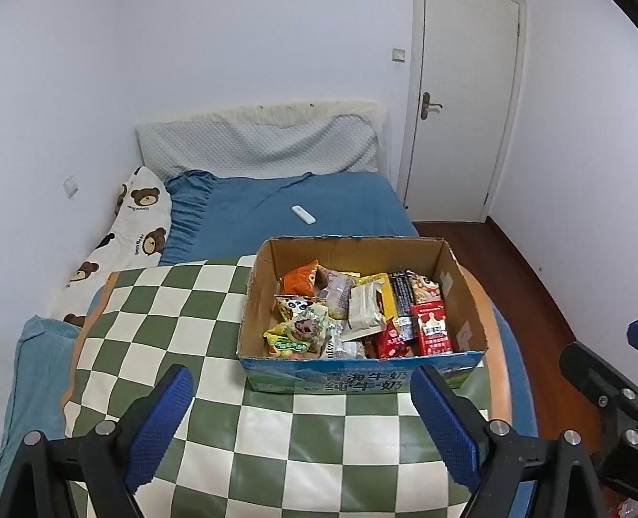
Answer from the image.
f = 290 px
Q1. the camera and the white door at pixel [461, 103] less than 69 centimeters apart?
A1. no

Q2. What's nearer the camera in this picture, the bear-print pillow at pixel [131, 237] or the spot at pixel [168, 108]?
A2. bear-print pillow at pixel [131, 237]

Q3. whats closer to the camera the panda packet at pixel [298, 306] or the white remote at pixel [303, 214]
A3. panda packet

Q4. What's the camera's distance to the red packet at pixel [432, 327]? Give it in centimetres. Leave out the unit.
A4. 42.4

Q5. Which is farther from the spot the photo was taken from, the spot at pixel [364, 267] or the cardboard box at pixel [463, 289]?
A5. spot at pixel [364, 267]

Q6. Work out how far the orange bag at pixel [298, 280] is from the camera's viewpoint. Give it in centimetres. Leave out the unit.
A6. 48.8

